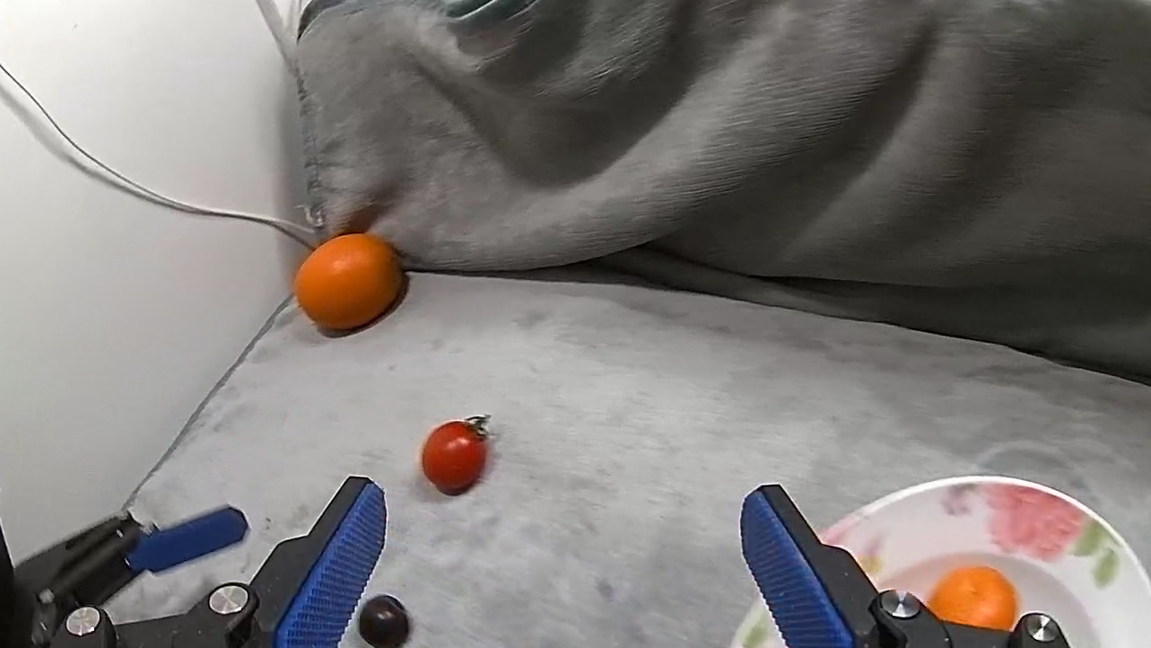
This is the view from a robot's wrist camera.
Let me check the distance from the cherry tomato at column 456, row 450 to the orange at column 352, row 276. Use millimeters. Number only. 164
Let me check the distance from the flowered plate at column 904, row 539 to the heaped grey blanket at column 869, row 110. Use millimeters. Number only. 164
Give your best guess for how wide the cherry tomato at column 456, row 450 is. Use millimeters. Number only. 31
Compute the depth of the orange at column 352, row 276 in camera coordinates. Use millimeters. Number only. 349
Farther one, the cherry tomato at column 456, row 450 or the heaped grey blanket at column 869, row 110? cherry tomato
